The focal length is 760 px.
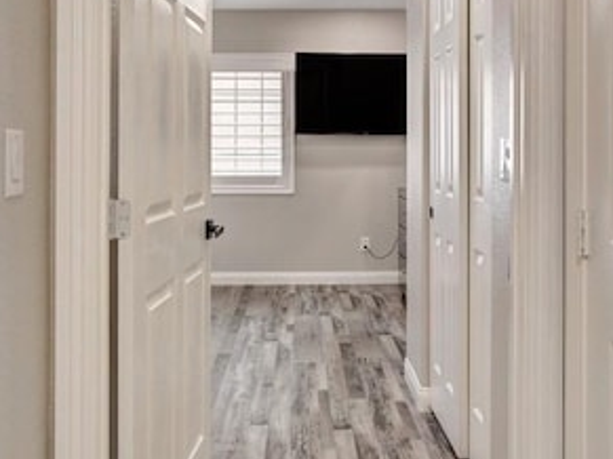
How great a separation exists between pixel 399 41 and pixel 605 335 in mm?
6143

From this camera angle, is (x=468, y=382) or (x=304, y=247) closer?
(x=468, y=382)

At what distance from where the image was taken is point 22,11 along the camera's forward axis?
1.43m

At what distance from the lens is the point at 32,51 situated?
4.89 feet

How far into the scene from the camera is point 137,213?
5.92 feet

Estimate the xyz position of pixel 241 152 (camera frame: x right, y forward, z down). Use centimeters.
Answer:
(-63, 738, -76)

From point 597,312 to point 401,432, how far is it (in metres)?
2.05

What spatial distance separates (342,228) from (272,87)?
59.9 inches

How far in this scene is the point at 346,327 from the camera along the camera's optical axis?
5605 mm

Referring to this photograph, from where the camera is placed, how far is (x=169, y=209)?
2.12 m

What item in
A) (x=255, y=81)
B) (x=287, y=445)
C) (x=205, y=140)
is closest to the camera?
(x=205, y=140)

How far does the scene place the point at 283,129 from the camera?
24.0 feet

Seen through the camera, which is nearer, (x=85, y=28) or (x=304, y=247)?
(x=85, y=28)

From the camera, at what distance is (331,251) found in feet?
24.5

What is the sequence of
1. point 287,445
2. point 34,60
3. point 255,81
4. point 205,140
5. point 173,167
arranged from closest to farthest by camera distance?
point 34,60 → point 173,167 → point 205,140 → point 287,445 → point 255,81

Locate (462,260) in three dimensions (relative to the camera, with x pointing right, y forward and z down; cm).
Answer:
(61, 302, 11)

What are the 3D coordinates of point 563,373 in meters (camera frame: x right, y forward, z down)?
(0.54, 1.65, 0.30)

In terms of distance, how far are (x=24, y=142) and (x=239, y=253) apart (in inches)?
236

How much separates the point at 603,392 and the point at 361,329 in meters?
4.06

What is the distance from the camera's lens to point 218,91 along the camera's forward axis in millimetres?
7307

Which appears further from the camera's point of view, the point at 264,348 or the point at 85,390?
the point at 264,348

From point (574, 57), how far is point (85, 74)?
1020mm

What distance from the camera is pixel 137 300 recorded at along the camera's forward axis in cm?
183
